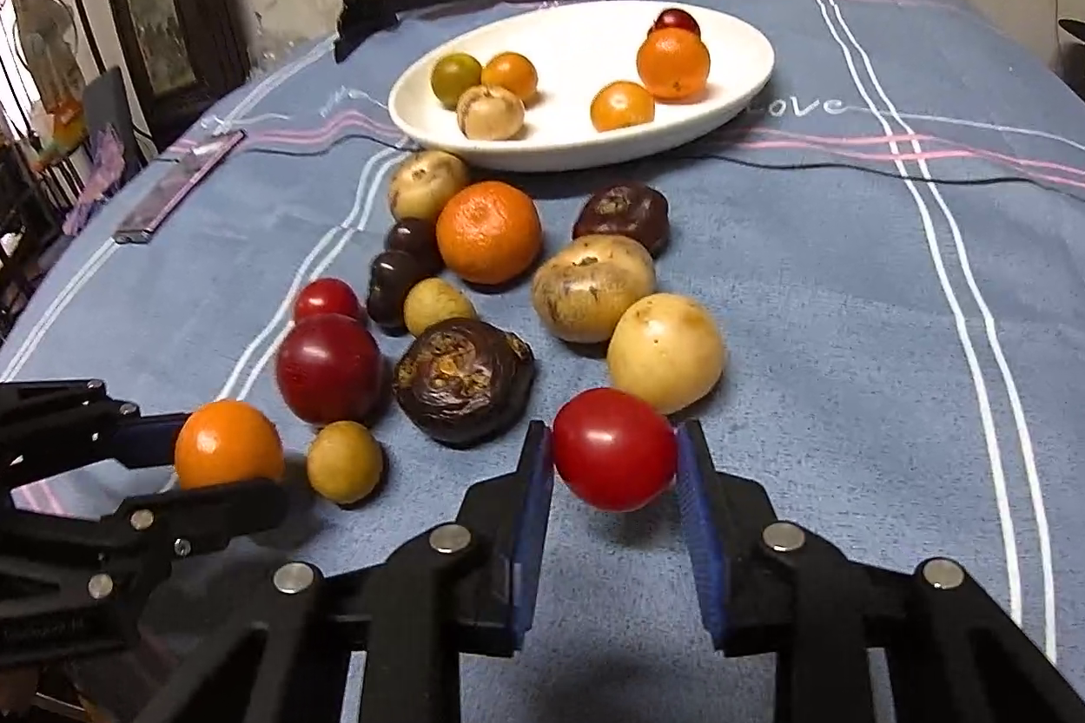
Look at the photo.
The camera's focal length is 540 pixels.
### Please state which is bigger in real life, the orange fruit at (487,226) or the red tomato at (613,450).
orange fruit

### Answer up or down. In the frame, which way is the orange fruit at (487,226) from the white plate at (579,46)?
down

### If the white plate at (579,46) were pushed to the orange fruit at (487,226), would it move closer to the viewer or farther from the viewer?
closer

### To place the white plate at (579,46) at the dark red fruit at (328,356), would a person move it down or up in the picture?
down

### Is the dark red fruit at (328,356) to the right of the red tomato at (613,450) or to the left of it, in the image?
left

### In the wrist camera image, does the dark red fruit at (328,356) need to be moved right or left to be at the white plate at (579,46)?
right

